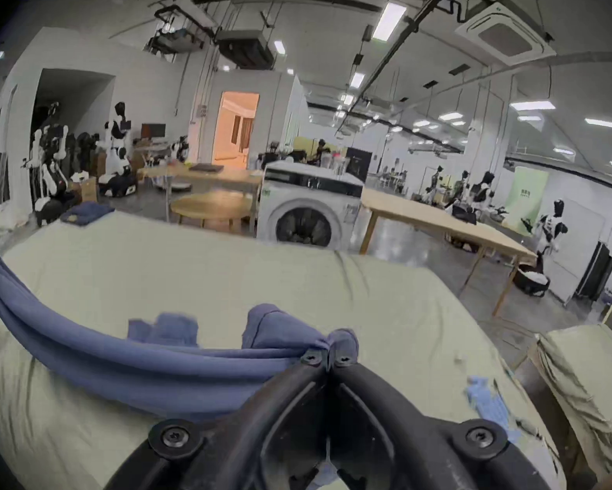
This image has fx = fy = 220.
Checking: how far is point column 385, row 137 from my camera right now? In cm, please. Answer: 686.9 centimeters
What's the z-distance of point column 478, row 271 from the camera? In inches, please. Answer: 101.9 inches
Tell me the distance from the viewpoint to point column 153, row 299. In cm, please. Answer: 48.0 centimeters
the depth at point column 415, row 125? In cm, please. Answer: 673.6 centimeters
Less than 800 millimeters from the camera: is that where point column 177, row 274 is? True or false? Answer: true
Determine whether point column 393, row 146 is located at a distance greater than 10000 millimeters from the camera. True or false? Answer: false
